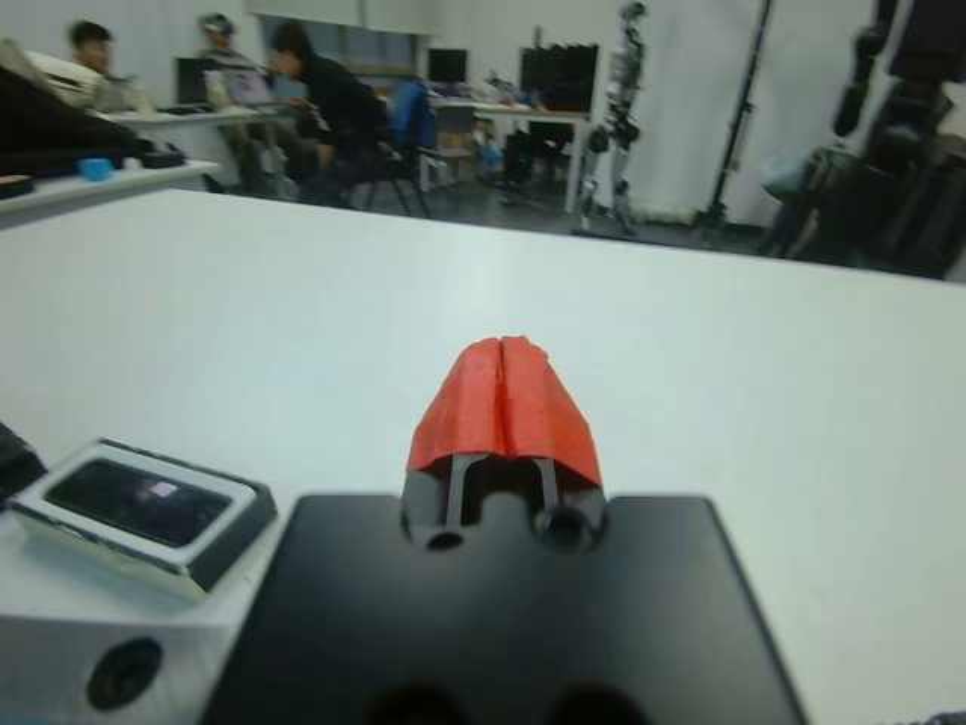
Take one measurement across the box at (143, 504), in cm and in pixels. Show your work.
Physical span ≈ 5.6 cm
Endpoints: (121, 573), (159, 457)
Span in pixels = √((159 - 121)² + (573 - 457)²) = 122 px
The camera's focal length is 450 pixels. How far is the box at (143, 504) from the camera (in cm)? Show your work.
Distance from the camera = focal length × physical span / span in pixels = 450 × 5.6 / 122 = 20.7 cm
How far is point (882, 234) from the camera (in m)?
1.457
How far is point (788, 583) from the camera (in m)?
0.191
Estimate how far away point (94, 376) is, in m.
0.317
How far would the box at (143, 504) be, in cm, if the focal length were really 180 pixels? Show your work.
Distance from the camera = focal length × physical span / span in pixels = 180 × 5.6 / 122 = 8.3 cm
